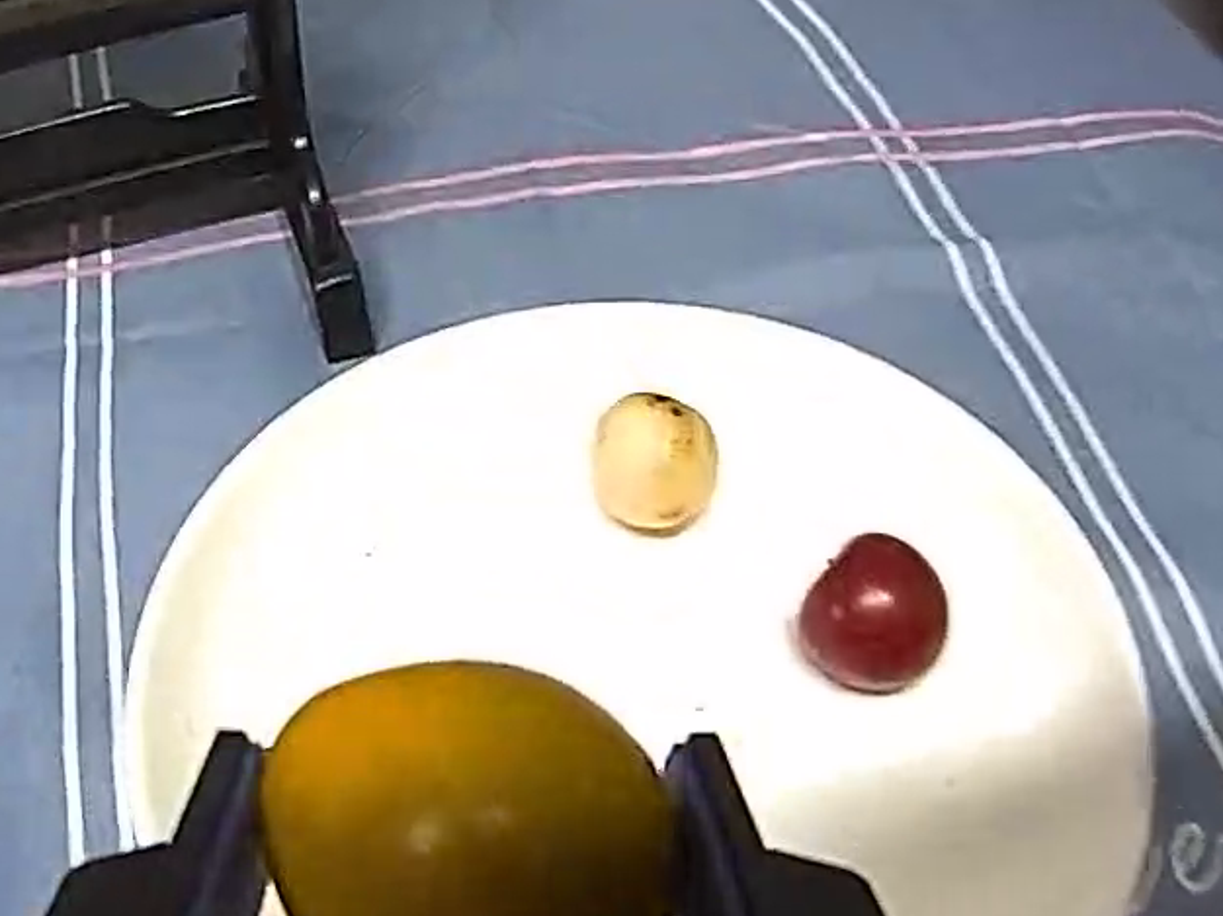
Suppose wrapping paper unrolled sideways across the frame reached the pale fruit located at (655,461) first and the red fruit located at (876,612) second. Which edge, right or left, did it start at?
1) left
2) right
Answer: 1
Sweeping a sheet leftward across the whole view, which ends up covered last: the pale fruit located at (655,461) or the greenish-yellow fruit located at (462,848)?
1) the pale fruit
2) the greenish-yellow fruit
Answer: 2
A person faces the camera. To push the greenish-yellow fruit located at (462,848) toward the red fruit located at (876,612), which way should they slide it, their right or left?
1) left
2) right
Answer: 1
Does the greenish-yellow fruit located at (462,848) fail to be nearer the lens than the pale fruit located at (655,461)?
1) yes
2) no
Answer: 2
